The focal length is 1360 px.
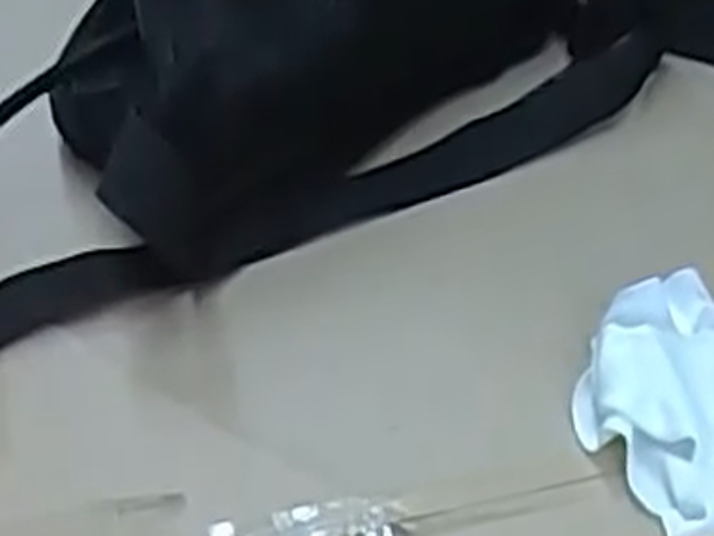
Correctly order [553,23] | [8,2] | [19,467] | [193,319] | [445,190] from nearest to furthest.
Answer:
[19,467], [193,319], [445,190], [553,23], [8,2]

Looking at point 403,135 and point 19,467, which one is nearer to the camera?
point 19,467

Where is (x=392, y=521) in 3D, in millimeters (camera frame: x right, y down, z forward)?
(9, 63, 338)

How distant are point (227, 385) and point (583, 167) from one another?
0.152 metres

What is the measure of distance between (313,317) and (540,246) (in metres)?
0.076

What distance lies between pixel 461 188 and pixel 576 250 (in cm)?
4.7

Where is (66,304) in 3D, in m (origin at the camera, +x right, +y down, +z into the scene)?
(-0.084, 0.011, 0.410)

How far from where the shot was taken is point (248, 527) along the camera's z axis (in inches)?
13.41

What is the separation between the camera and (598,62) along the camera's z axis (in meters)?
0.468

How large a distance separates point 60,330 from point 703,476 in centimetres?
18.5

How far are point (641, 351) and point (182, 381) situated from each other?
0.125 m

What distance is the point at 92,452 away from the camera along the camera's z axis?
363 mm

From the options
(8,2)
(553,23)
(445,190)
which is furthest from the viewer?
(8,2)

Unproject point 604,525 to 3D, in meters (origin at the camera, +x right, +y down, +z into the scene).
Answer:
(0.061, 0.064, 0.334)

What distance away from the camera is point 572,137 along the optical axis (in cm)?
46.5

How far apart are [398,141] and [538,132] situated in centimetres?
4.8

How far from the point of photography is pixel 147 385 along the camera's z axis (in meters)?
0.379

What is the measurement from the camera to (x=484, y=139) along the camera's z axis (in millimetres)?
461

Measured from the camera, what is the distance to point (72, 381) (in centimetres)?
38.4

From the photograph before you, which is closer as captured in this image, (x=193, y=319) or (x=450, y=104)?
(x=193, y=319)

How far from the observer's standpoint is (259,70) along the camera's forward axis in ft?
1.349

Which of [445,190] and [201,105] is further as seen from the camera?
[445,190]

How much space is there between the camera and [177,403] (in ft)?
1.223
